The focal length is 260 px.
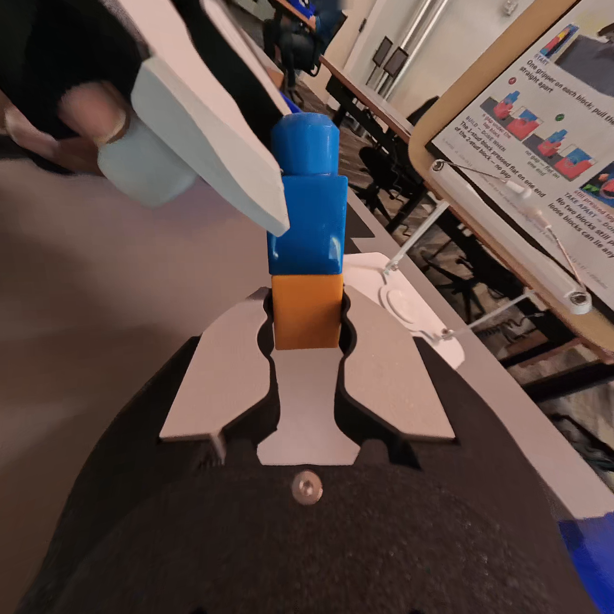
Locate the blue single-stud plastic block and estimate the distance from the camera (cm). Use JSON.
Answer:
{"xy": [307, 212], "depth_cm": 10.0}

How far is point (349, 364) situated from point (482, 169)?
0.318 metres

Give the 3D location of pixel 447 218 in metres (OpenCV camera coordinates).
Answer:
(0.830, -0.521, 1.517)

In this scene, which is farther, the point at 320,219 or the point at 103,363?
the point at 103,363

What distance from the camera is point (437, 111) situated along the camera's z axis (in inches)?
12.25

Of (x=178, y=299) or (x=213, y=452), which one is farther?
(x=178, y=299)

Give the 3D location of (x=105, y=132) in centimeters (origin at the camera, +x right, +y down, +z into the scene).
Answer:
(-6.2, -5.3, 7.9)

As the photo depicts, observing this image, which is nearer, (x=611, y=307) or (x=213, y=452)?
(x=213, y=452)

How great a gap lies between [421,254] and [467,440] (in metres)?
2.887

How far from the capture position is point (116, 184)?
101mm

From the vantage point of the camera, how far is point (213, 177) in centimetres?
8.2

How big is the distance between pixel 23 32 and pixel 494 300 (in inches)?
143.21

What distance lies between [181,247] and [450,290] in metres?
2.652

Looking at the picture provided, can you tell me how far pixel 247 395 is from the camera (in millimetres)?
72

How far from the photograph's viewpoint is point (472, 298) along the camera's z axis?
221.6cm

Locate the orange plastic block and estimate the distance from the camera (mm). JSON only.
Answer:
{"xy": [306, 313], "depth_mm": 116}

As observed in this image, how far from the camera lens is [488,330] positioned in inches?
57.07

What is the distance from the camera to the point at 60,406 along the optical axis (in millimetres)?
150

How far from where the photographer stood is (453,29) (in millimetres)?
3601
